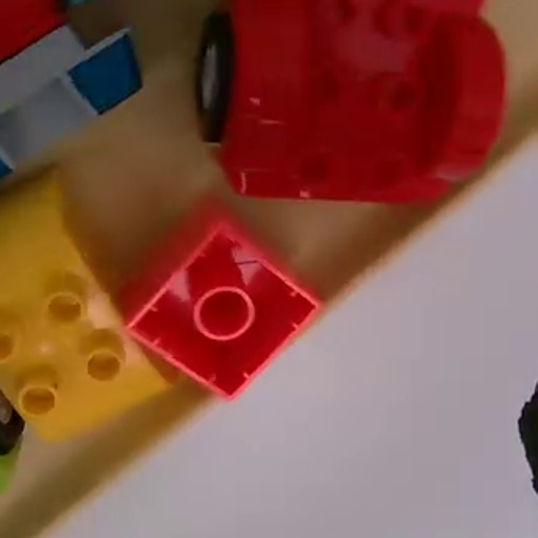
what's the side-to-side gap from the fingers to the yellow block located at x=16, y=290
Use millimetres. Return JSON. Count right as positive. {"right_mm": -45}
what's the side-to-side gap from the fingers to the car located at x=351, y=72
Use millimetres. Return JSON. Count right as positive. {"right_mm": 25}
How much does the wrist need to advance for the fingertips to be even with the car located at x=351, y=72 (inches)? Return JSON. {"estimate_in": 2.0}
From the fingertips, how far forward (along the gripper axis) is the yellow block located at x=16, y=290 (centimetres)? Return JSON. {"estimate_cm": 3.9}
